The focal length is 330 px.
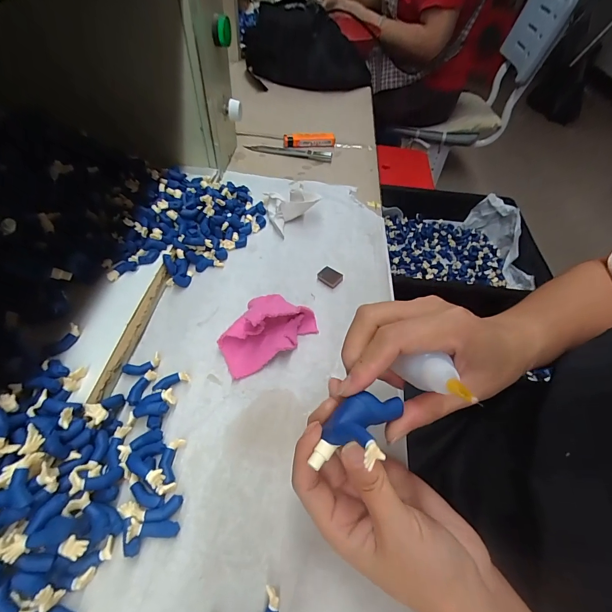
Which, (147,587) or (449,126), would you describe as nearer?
(147,587)

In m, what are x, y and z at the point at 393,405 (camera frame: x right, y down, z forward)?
(0.047, 0.054, 0.176)

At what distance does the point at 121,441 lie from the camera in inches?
8.99

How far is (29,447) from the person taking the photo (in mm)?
188

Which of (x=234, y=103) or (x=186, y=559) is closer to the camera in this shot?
(x=186, y=559)

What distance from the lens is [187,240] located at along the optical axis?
1.113 feet

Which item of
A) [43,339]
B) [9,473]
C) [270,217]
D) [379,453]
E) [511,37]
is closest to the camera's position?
[379,453]

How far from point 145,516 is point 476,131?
132.8 cm

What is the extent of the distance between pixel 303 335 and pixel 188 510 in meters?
0.158

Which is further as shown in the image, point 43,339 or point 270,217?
point 270,217

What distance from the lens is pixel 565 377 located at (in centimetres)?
21.9

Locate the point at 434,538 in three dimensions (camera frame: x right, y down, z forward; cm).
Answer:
(6.4, 11.7, 16.1)

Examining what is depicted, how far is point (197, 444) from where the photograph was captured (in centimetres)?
23.5

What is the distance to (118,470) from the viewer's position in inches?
8.35

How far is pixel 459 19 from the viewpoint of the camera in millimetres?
864

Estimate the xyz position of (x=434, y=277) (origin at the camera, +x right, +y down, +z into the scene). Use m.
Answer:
(0.256, -0.055, 0.664)

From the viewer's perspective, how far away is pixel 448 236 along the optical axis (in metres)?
0.773

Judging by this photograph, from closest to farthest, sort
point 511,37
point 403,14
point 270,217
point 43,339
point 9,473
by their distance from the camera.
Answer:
point 9,473
point 43,339
point 270,217
point 403,14
point 511,37

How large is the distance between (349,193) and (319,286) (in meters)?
0.175

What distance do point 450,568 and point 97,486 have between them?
0.205 metres

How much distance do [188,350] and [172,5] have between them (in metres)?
0.327

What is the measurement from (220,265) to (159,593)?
0.267 meters

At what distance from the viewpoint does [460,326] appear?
0.171m
